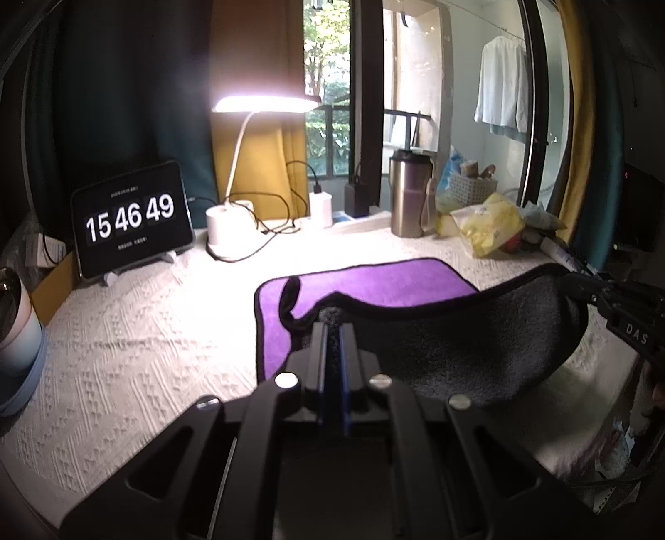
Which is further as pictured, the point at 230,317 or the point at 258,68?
the point at 258,68

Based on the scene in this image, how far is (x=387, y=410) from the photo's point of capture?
2.70 inches

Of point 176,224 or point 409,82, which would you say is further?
point 409,82

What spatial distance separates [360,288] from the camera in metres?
0.337

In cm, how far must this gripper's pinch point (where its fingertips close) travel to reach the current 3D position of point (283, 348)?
13.4

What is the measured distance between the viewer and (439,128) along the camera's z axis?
75.55 inches

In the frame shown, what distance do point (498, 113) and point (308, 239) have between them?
182.8 centimetres

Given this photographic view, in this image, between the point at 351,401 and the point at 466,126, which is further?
the point at 466,126

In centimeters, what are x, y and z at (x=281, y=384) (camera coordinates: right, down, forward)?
(-1.6, 3.8, 7.6)

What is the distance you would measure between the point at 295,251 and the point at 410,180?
0.241 metres

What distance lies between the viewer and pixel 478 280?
0.352 metres

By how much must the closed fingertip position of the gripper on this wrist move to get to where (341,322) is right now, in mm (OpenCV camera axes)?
(6, -6, 2)

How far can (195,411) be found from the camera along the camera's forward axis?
0.061m

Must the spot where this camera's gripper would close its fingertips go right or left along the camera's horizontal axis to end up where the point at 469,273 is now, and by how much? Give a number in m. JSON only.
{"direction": "right", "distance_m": 0.225}

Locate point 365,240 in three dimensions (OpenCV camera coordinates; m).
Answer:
(0.065, -0.051, 0.471)

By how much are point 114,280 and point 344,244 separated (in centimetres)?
43.4

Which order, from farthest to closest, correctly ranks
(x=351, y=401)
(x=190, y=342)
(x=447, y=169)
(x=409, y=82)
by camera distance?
(x=409, y=82) > (x=447, y=169) > (x=190, y=342) > (x=351, y=401)

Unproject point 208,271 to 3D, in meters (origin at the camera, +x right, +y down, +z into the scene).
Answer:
(-0.194, 0.005, 0.371)

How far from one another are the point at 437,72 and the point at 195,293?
8.437 ft

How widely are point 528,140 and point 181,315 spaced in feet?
4.328

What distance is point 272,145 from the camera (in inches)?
16.30

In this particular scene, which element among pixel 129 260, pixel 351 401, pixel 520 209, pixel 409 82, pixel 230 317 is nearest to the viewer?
pixel 351 401

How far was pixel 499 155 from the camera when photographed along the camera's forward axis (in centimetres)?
194.5

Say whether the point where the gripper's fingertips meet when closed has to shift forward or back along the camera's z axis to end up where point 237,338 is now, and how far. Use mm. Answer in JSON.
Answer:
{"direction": "forward", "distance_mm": 129}

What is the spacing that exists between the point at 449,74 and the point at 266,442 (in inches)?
104.22

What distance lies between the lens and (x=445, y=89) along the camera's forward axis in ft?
5.635

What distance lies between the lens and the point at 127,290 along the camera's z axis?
314mm
